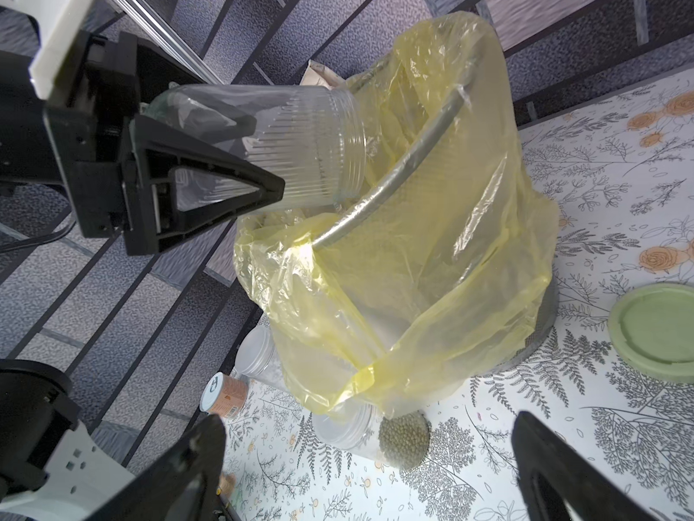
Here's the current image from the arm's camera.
(1) Please report the distance between the lens and pixel (97, 273).
Solution: 25.4 in
(2) At which pixel can you see a pale green lid, and how far away, in inches?
Solution: (674, 333), 9.0 in
(3) Give the pixel coordinates of a jar.
Solution: (304, 149)
